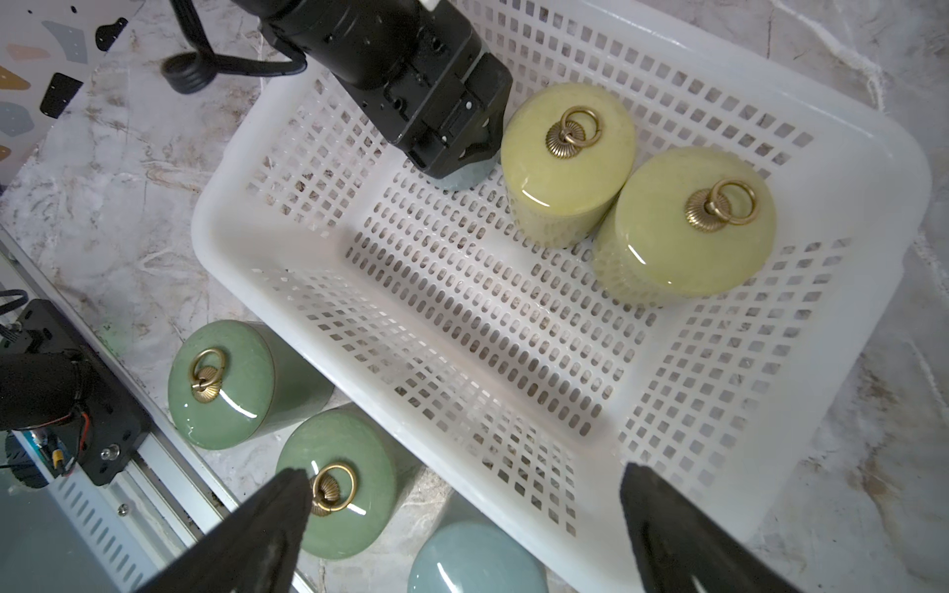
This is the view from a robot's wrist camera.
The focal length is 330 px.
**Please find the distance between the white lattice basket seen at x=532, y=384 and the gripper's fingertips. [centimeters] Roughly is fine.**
18 cm

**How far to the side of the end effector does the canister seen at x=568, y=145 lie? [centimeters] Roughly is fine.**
6 cm right

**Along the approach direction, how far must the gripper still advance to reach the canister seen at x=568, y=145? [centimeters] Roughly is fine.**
14 cm

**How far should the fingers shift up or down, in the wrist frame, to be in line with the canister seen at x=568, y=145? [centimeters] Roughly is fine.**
7 cm up

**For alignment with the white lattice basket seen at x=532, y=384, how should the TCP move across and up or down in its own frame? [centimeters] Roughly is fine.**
5 cm right, 9 cm down

